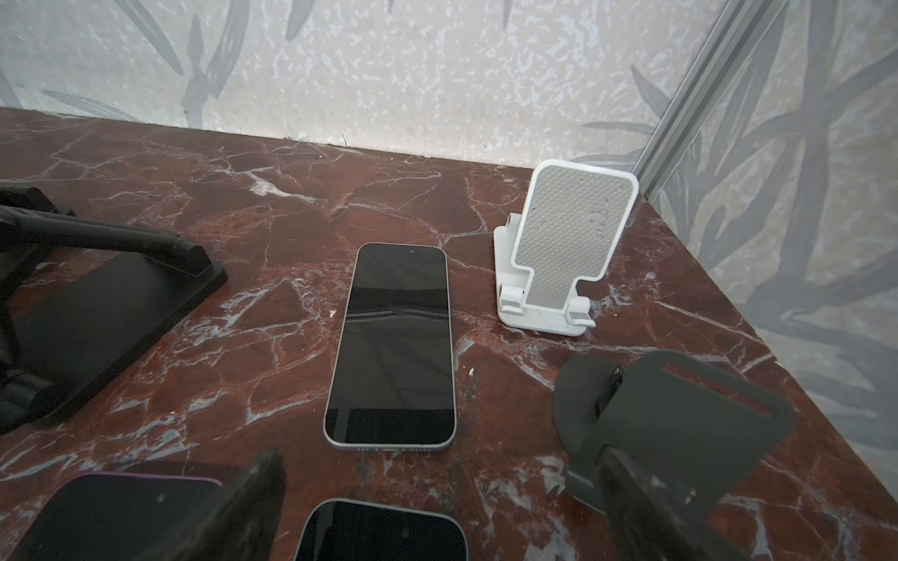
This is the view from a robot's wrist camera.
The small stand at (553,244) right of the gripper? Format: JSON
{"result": true}
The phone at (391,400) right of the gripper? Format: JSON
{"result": false}
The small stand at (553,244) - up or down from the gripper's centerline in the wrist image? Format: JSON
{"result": "up"}
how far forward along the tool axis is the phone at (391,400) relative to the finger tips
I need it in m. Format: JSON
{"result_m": 0.070}
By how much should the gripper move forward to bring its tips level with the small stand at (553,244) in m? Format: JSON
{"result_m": 0.137}
